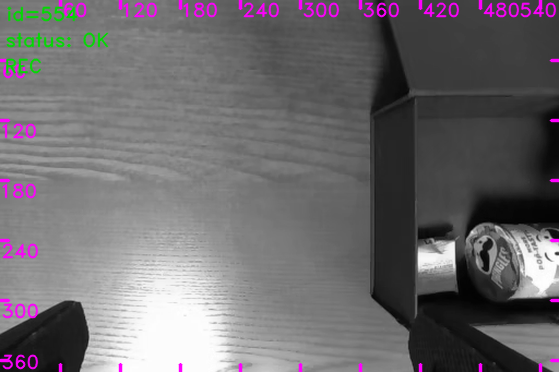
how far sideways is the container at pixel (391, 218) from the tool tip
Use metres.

right by 0.127 meters

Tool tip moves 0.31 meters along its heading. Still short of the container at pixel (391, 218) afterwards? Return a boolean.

false

